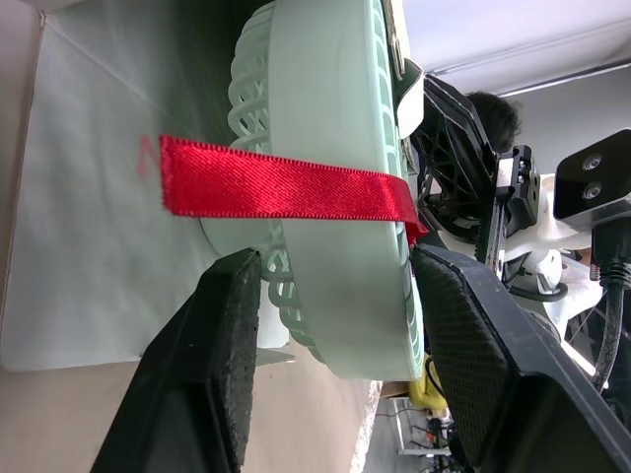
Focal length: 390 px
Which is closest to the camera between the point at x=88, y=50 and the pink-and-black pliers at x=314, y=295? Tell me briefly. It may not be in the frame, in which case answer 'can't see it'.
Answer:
can't see it
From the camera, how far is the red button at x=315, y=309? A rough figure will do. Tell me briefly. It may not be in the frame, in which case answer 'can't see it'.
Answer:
can't see it
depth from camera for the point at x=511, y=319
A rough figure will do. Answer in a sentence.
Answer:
The z-distance from the camera to the point at x=511, y=319 is 64 mm.
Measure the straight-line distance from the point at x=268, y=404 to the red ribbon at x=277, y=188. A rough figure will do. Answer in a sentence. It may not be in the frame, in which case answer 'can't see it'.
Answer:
Measured point to point, the point at x=268, y=404 and the red ribbon at x=277, y=188 are 145 mm apart.
